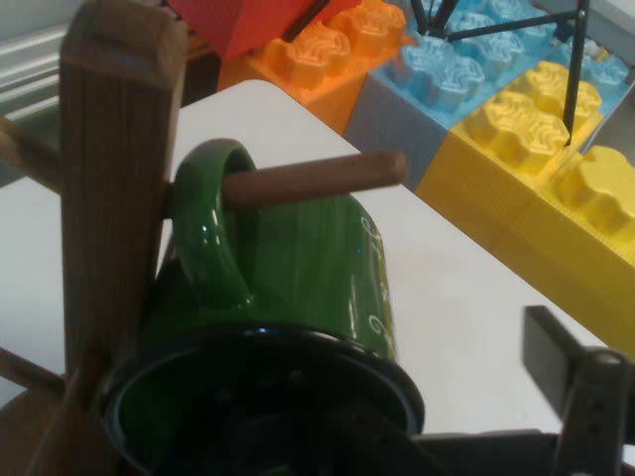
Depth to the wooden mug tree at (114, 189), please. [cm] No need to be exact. 14cm
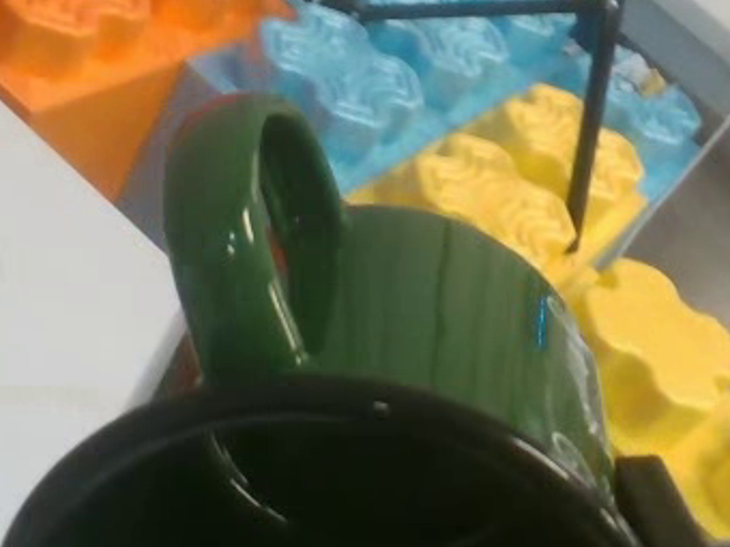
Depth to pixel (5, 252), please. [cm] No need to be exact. 59cm
